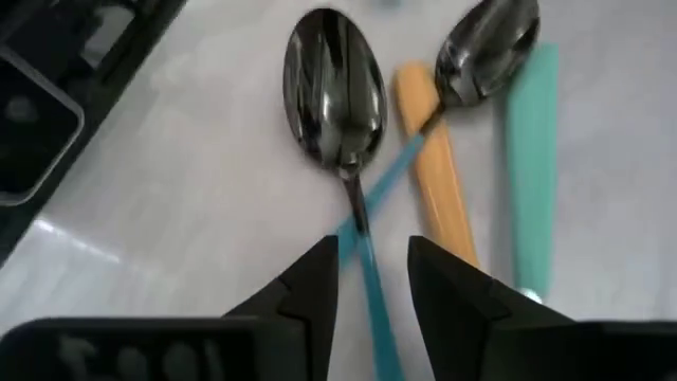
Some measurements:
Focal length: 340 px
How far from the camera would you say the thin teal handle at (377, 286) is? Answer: Its depth is about 4.9 inches.
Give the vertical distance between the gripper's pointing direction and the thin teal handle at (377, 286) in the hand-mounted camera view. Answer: Roughly 0.8 inches down.
